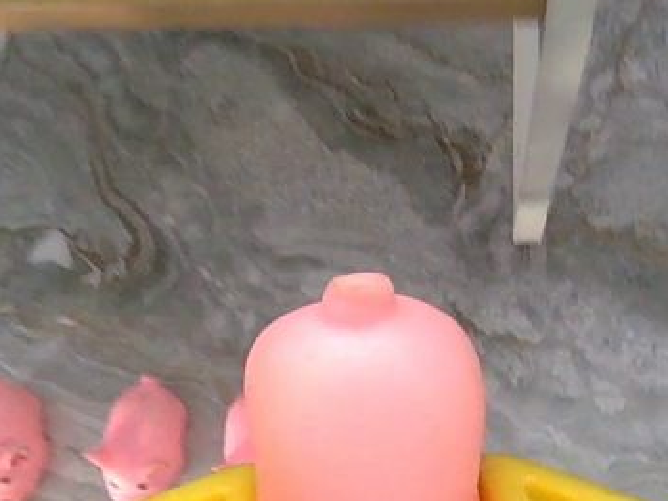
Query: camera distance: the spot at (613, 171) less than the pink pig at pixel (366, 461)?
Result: nope
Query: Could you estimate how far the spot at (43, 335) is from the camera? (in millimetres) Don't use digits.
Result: three hundred forty-three millimetres
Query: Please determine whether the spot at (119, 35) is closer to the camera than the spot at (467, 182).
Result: nope
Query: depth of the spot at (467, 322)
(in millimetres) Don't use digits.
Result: three hundred fifteen millimetres
